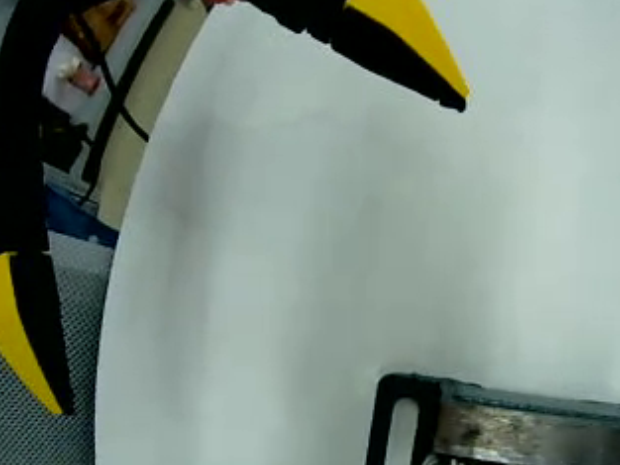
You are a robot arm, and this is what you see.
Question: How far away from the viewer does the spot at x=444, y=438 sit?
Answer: 0.126 m

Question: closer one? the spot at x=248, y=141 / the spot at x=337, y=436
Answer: The spot at x=337, y=436

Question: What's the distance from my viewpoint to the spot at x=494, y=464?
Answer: 0.119 m

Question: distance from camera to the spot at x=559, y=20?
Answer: 0.202 m

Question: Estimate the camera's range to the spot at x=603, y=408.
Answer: 0.127 m

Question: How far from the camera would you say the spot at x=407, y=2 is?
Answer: 0.108 m

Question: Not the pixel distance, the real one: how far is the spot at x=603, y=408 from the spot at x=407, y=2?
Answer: 0.167 m

